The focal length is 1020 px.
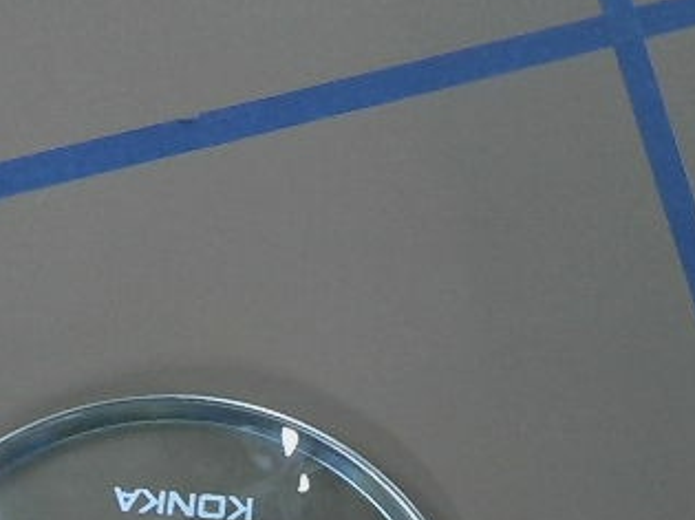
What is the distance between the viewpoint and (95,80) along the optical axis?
0.297m

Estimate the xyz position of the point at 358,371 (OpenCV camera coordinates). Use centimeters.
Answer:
(0.3, 3.2, 29.4)

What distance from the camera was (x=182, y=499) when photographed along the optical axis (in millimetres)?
281

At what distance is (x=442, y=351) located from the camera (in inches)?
11.65

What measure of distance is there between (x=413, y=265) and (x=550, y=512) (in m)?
0.082

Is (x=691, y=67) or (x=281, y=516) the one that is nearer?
(x=281, y=516)

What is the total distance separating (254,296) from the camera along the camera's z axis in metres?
0.294

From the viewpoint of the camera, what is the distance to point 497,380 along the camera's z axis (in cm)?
29.6

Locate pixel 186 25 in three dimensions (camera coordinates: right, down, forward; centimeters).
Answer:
(-4.7, -6.8, 30.2)

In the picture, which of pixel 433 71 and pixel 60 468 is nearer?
pixel 60 468

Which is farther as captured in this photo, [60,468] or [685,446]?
[685,446]

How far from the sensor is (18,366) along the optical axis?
0.931ft

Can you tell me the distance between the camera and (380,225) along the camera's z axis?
0.299 metres

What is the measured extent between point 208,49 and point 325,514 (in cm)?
13.8

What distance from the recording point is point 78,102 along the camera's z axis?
296 millimetres

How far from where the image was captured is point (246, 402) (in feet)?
0.948

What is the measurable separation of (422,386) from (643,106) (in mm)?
109

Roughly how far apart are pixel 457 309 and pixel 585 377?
43 mm

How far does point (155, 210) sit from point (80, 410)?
0.198 feet

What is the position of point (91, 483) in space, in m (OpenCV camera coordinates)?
(-0.071, 0.062, 0.279)

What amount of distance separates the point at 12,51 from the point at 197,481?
133 mm
